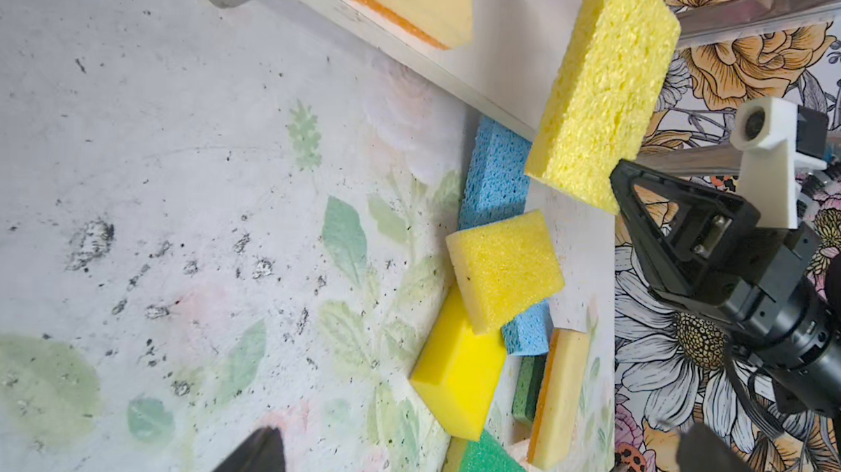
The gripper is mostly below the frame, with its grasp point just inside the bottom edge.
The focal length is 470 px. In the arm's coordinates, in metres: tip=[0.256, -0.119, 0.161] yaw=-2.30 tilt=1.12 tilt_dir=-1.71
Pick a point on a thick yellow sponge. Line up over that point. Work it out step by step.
Thick yellow sponge: pixel (624, 36)
Where the gripper would land: (118, 348)
Offset right in the picture: about 0.173 m
Offset up in the picture: about 0.138 m
Picture right, in the arm's axes = (cos(yaw), sin(yaw)) = (cos(-2.30), sin(-2.30)) = (-0.666, -0.746)
Picture up, in the arm's axes = (-sin(yaw), cos(yaw)) = (0.746, -0.666)
Move = offset right * picture right + offset up * picture up = 0.173 * (-0.666, -0.746) + 0.138 * (0.746, -0.666) = (-0.012, -0.221) m
Target = tip + move = (0.256, -0.119) + (-0.012, -0.221) = (0.244, -0.340) m
Length of the move = sqrt((-0.012)^2 + (-0.221)^2) = 0.221 m
Lined up to begin with (within 0.02 m)? 0.221 >= 0.02, so no
